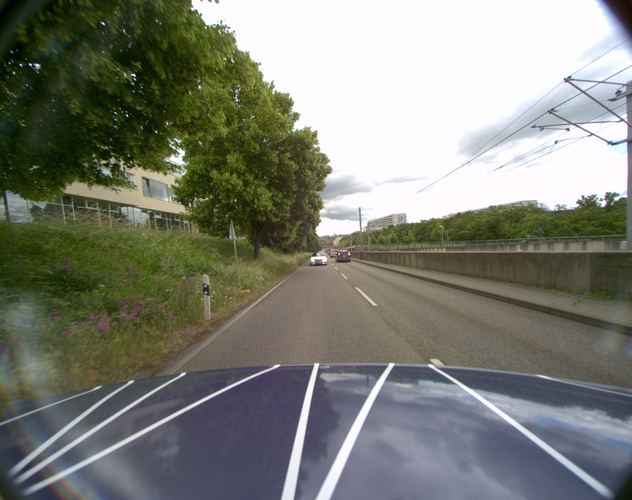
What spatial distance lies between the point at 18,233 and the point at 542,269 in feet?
44.5

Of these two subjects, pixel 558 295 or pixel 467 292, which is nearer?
pixel 558 295

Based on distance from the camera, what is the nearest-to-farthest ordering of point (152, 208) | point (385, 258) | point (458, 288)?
point (458, 288)
point (385, 258)
point (152, 208)

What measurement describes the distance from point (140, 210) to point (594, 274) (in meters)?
30.5

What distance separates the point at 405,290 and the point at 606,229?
5764 cm

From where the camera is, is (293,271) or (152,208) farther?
(152,208)

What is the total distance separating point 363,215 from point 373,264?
1117 centimetres

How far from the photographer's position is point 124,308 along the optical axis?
4192mm

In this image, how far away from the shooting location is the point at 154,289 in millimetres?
5921

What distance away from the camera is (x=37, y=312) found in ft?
12.4

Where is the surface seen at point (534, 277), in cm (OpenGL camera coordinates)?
(651, -76, -665)

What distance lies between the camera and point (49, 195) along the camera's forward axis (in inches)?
217

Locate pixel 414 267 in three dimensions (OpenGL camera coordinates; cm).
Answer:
(645, -100, -1468)

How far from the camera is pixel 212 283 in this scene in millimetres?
8803

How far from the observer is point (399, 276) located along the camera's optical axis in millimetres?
13261

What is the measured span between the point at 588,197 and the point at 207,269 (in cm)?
7381

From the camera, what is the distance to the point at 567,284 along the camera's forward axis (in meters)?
5.77

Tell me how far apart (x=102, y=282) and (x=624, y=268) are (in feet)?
36.6

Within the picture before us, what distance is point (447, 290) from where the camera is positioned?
856cm

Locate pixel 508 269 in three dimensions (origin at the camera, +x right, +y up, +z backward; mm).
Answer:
(6478, -580, -7522)

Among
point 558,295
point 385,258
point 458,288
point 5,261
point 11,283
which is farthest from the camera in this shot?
point 385,258

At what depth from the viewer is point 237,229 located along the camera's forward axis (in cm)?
1216

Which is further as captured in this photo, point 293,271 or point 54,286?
point 293,271
